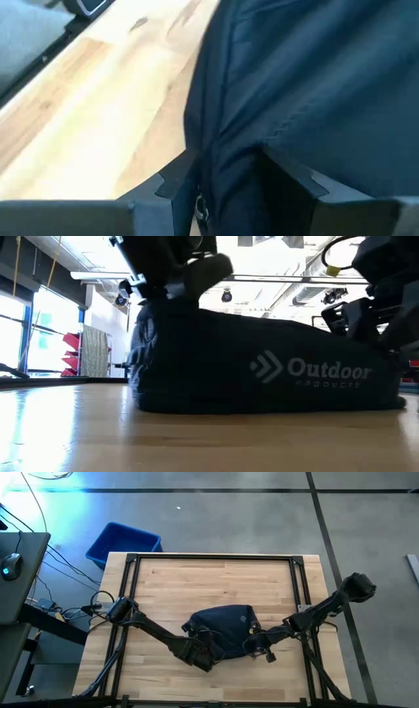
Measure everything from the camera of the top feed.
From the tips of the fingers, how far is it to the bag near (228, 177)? About 11mm from the bag near (228, 177).
